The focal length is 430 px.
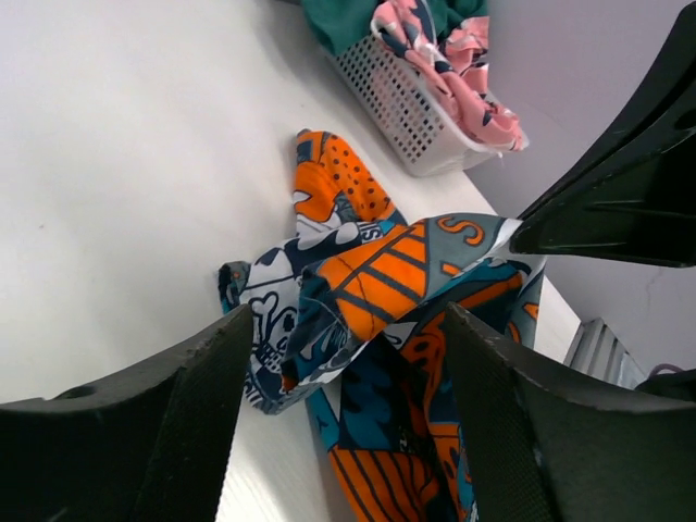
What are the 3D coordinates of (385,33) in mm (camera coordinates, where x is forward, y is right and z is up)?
(524, 40, 278)

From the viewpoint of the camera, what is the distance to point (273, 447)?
0.923 feet

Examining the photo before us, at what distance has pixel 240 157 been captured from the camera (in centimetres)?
42.1

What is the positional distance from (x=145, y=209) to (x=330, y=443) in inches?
8.73

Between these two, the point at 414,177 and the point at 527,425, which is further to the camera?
the point at 414,177

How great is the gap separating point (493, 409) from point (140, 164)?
1.111ft

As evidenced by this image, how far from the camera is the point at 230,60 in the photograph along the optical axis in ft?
1.646

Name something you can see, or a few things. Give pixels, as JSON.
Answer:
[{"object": "white mesh basket", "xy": [409, 114]}]

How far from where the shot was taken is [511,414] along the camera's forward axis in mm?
85

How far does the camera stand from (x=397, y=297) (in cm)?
18.4

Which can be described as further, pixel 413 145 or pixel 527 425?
pixel 413 145

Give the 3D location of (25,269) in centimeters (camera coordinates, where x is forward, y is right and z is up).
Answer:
(25.0, -19.6, -0.7)

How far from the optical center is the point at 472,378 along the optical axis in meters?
0.111

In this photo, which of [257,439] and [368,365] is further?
[368,365]

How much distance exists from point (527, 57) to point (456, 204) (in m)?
0.278

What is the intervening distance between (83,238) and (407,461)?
0.275m

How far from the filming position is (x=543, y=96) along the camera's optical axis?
689mm

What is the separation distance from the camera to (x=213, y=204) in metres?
0.366
